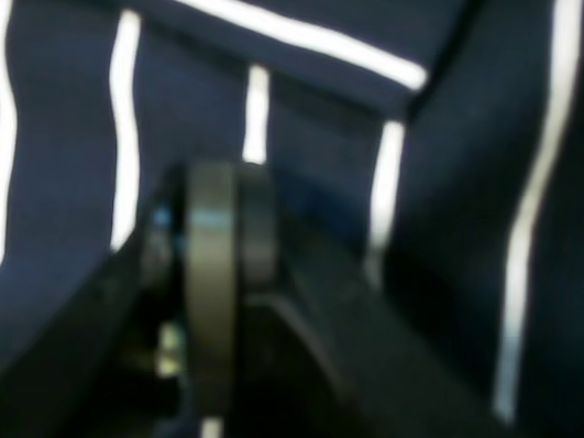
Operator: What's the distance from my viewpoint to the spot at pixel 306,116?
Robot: 115 mm.
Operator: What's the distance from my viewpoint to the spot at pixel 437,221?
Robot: 113 mm.
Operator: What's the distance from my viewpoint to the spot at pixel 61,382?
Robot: 64 mm.
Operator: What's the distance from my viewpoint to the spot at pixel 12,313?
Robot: 115 mm.
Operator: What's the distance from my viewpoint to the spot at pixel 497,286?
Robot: 114 mm.
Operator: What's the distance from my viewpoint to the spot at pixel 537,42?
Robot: 112 mm.
